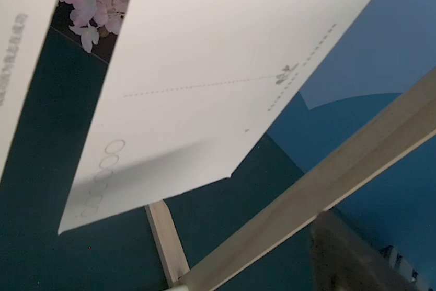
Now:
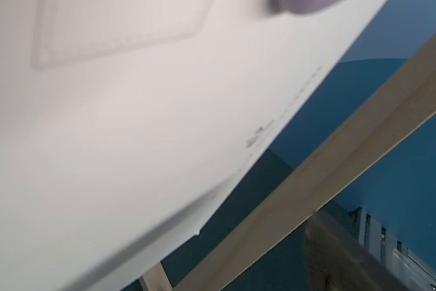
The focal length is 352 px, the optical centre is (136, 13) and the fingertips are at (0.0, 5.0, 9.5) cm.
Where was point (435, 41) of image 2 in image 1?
out of view
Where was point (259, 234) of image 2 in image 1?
[278, 221]
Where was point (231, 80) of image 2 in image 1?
[265, 12]
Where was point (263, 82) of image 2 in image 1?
[288, 24]
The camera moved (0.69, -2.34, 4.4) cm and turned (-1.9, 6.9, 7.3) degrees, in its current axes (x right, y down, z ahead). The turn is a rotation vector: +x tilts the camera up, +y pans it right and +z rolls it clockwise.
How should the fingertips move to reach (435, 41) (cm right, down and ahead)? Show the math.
Match in image 1: out of view, so can't triangulate
Depth by eye: about 19.3 cm
Right of the camera: about 16.5 cm
Down from the camera: about 1.4 cm
From the fingertips = (right, down, depth) - fingertips = (16.5, 1.4, 19.3) - (0.0, 5.0, 9.5) = (16.5, -3.6, 9.8) cm
Between the fingers? no
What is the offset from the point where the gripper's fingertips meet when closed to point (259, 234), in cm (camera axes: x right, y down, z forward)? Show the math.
Match in image 1: (278, 221)
Lens distortion: small
With the camera's turn undone = (278, 221) rotated by (1.9, -6.9, -7.3) degrees = (252, 181)
Shift in y = 181 - 234 = -53 px
Pixels from centre = 181 - 13 = 168 px
Depth = (focal length * move down - pixels from centre * move ahead) / shift = (352 * (-2.34) - 168 * 4.4) / (-53) = (-823.68 - 739.2) / (-53) = -1562.88 / (-53) = 29.5 cm
Right of the camera: about 10.3 cm
Down from the camera: about 17.3 cm
From the fingertips = (right, down, depth) - fingertips = (10.3, 17.3, 29.5) - (0.0, 5.0, 9.5) = (10.3, 12.3, 20.0) cm
Between the fingers? no
